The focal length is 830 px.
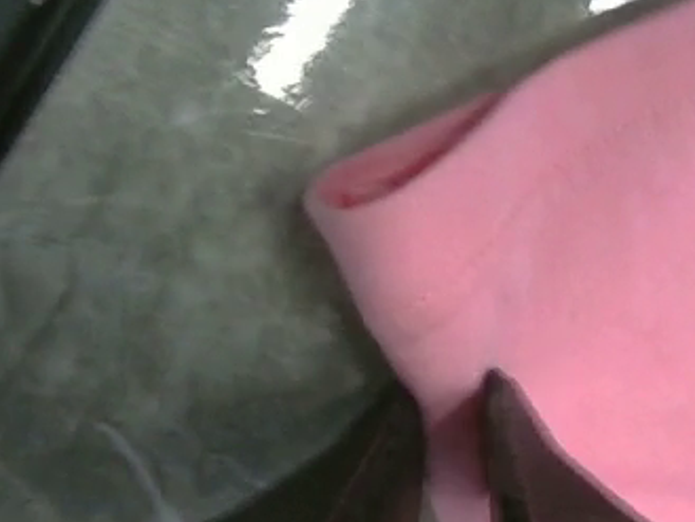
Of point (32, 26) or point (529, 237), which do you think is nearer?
point (32, 26)

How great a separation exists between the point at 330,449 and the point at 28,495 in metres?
0.056

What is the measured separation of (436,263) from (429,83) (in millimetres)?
30

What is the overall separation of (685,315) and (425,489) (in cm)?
6.5

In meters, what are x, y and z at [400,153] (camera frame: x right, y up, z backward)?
(0.009, 0.017, -0.137)

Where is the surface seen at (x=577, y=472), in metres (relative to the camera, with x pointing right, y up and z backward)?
(0.027, -0.025, -0.094)

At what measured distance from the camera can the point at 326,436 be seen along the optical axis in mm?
149

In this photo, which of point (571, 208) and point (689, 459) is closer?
point (571, 208)

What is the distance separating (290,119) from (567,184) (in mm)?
52

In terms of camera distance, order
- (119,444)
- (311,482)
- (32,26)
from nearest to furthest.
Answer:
(311,482) < (32,26) < (119,444)

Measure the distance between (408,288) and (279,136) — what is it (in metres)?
0.033

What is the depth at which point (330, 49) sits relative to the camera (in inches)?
5.17

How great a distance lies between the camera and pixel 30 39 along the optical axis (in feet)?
0.387

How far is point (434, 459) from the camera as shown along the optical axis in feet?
0.509

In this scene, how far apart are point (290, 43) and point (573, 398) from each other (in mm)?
87

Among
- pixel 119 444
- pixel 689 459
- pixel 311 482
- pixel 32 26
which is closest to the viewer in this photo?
pixel 311 482

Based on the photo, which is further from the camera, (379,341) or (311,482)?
(379,341)

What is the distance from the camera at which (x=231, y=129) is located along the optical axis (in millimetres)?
130

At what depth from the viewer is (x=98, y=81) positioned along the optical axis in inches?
4.84

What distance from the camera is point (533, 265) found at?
150 millimetres

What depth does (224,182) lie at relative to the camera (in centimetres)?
13.2

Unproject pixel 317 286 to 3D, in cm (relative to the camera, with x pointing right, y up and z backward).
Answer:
(-0.5, -0.4, -14.1)

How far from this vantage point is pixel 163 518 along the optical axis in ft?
0.471
